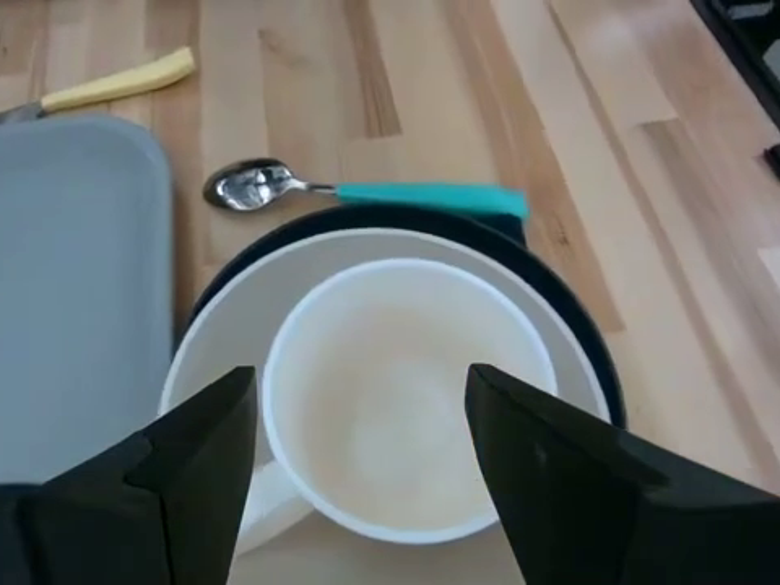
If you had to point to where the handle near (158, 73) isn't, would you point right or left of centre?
right
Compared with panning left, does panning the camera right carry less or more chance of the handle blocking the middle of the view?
less
